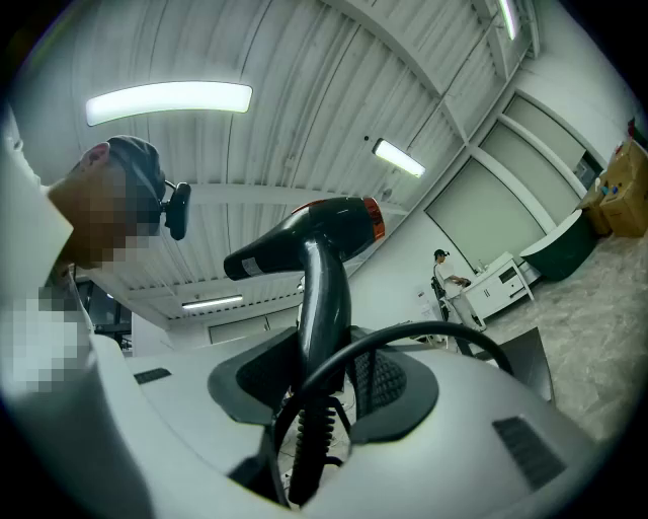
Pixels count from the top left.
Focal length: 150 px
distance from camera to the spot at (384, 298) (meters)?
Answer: The depth is 4.031 meters.
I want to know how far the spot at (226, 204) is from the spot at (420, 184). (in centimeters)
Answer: Looks like 344.6 centimeters.
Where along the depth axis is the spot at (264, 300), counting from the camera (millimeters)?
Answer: 4343 millimeters, roughly.
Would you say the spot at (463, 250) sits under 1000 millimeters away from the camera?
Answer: no
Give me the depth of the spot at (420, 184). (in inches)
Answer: Approximately 106.9 inches.
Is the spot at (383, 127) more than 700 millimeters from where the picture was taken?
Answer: yes
